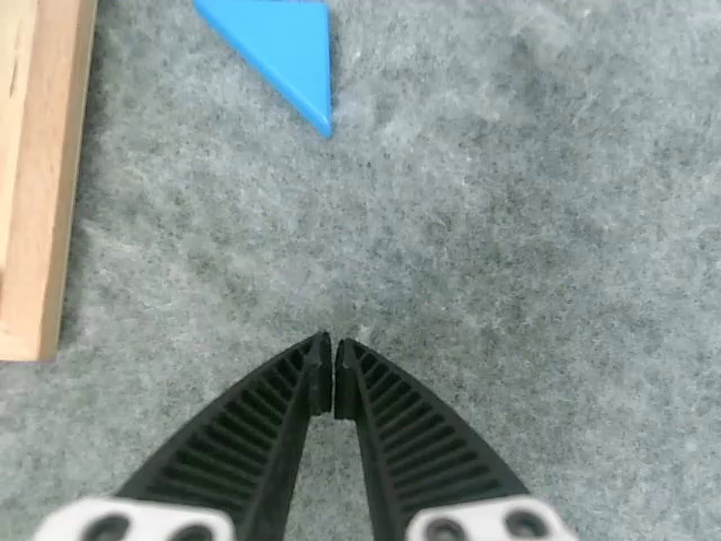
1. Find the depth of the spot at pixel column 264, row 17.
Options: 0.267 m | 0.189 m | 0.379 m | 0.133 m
0.133 m
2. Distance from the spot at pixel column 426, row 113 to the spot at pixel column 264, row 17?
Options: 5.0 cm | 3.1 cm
5.0 cm
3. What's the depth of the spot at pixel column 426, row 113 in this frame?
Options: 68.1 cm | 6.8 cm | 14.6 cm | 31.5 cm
14.6 cm
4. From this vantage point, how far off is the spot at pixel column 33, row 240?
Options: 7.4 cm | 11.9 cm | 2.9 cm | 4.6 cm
11.9 cm
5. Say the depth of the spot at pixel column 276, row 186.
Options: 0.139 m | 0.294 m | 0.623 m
0.139 m
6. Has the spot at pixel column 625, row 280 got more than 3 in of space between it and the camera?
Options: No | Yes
Yes
